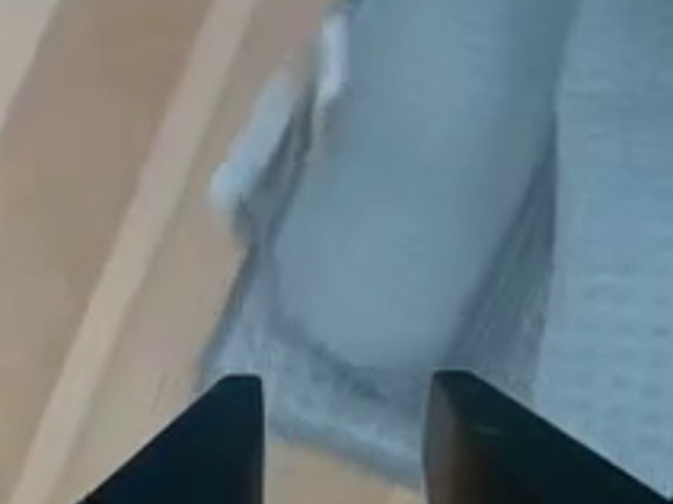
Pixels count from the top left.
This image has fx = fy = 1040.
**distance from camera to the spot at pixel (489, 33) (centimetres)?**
I'd estimate 30.2 cm.

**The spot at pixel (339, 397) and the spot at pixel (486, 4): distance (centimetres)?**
I get 12.2 cm.

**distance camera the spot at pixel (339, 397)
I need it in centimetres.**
About 27.7 cm from the camera.

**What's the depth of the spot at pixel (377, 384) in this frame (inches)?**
Close to 10.9 in.

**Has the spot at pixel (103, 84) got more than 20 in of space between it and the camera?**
No.

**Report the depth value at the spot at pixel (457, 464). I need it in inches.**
About 3.6 in.

